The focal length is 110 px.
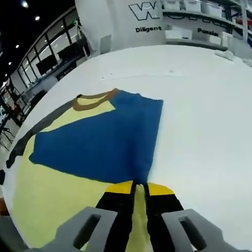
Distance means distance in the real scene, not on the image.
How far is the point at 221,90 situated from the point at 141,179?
27.3cm

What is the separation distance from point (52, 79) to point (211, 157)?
2.292 m

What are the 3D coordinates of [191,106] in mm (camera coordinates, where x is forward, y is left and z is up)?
(176, -120, 38)

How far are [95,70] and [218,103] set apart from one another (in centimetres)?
52.0

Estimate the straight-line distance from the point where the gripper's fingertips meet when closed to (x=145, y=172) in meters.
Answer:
0.012

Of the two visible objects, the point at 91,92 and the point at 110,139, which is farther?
the point at 91,92

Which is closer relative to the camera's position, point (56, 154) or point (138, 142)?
point (138, 142)

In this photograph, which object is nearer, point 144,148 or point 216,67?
point 144,148

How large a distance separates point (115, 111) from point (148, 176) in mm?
124

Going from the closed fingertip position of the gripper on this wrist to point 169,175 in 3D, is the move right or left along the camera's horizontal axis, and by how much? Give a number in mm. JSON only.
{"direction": "right", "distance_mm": 27}

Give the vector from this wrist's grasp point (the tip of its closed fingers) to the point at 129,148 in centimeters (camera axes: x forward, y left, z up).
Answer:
(2.0, 2.1, 3.3)

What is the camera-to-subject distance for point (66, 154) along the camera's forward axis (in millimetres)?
167

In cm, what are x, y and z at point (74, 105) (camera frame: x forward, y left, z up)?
(28.3, 14.4, 5.8)

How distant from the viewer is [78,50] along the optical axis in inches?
75.26

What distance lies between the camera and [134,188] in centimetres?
9.4

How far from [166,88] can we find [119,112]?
125 millimetres

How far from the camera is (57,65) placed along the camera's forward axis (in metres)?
2.140

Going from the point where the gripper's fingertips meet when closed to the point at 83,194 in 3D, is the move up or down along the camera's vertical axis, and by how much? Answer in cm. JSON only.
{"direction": "down", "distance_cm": 3.1}

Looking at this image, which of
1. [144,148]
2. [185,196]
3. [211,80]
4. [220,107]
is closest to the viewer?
[185,196]

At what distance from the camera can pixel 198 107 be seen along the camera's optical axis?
17.2cm

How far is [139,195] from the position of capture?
0.101 metres

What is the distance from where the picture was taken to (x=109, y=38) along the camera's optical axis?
4.874 feet

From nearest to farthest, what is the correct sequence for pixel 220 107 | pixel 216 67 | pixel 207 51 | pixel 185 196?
1. pixel 185 196
2. pixel 220 107
3. pixel 216 67
4. pixel 207 51

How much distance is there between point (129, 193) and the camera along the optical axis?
80mm

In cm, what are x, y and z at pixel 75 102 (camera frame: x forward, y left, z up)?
(29.4, 14.8, 7.0)

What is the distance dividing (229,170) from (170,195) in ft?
0.320

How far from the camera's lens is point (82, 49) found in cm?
190.3
